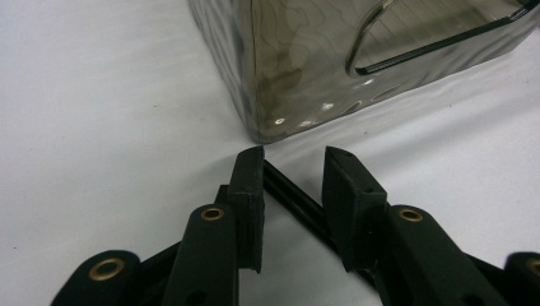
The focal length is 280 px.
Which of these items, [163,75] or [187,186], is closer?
[187,186]

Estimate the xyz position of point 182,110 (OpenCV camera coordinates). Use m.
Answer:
(-0.040, -0.019, 0.128)

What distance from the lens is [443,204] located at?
0.110 meters

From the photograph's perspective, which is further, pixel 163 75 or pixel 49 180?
pixel 163 75

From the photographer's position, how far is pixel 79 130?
0.404 ft

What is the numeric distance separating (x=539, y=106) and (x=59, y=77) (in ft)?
0.762

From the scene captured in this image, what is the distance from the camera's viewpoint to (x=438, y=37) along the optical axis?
0.145m

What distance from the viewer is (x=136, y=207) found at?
0.109 m

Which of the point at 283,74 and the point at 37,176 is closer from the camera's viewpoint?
the point at 283,74

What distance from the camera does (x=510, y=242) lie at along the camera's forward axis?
10.5cm

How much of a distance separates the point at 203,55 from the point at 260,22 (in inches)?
3.44

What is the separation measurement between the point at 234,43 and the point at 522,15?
0.118 m

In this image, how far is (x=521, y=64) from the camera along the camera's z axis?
5.53 inches

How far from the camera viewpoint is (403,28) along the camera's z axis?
0.147 metres

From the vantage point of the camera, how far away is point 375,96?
12.1cm

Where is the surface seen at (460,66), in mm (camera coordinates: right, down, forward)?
(93, -41, 132)

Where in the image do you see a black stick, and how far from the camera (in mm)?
(293, 194), 105 mm

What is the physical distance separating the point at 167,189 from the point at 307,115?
0.064 metres
